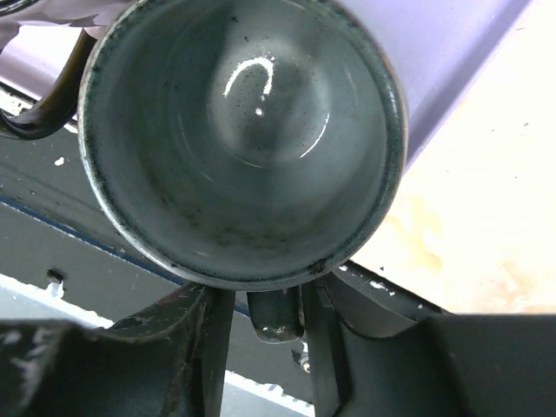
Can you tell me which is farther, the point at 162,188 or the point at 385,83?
the point at 162,188

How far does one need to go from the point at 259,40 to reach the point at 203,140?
40 mm

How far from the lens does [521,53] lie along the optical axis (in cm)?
14.5

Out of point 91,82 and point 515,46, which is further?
point 515,46

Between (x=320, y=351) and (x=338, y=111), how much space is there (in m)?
0.08

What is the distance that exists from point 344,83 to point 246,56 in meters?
0.04

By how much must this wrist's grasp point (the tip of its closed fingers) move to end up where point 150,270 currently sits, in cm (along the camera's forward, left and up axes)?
(5.6, 7.3, -1.6)

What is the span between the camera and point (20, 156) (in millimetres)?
182

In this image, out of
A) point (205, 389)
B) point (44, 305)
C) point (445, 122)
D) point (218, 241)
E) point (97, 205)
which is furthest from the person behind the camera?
point (44, 305)

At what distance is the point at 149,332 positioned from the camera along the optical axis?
0.07m

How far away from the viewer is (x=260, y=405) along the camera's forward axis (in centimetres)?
25.4

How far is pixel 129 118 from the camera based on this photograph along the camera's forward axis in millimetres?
96

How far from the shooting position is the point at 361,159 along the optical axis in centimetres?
9.9

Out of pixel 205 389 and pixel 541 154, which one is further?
pixel 541 154

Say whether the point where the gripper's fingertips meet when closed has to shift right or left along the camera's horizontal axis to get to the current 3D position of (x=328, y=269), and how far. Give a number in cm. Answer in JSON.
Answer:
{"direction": "right", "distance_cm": 1.8}

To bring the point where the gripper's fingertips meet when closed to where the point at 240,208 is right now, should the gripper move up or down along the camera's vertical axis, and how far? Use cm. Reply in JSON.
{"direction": "up", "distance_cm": 2.1}

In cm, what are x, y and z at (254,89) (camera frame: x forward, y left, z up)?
(13.0, 0.9, 4.7)

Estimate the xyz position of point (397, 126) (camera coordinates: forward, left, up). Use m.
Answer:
(0.076, -0.027, 0.019)

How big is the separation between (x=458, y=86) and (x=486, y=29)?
24mm

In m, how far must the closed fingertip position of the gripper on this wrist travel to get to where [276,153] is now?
0.04

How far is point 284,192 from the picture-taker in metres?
0.12

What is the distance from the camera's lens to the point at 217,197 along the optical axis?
4.68 inches

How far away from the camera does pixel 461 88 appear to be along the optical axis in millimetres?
151

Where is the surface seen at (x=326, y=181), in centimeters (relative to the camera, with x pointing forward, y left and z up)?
(11.7, -1.6, 1.0)

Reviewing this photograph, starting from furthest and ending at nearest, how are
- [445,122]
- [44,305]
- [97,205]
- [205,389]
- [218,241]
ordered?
1. [44,305]
2. [97,205]
3. [445,122]
4. [218,241]
5. [205,389]

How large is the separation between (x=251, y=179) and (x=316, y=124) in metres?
0.03
